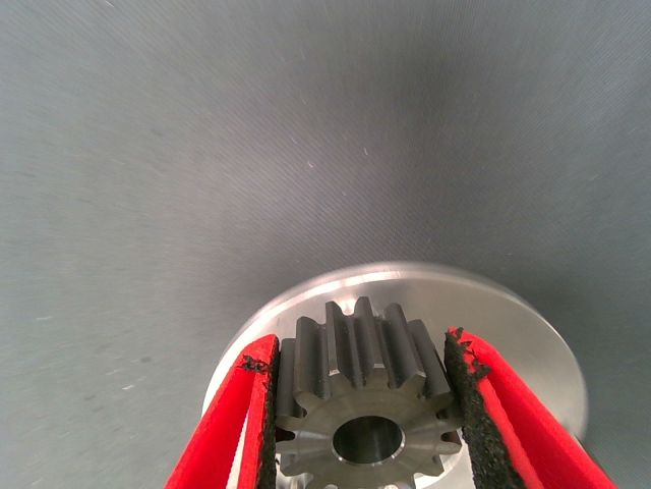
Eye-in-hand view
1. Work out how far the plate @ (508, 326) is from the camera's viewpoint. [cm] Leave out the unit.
12.4
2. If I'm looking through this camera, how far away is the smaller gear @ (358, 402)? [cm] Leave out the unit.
7.8
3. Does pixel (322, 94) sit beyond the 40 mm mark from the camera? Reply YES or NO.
YES
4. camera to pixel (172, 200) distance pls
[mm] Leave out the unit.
110
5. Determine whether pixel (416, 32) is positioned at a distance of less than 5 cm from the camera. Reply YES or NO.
NO
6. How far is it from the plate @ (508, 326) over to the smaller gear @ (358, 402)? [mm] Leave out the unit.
69
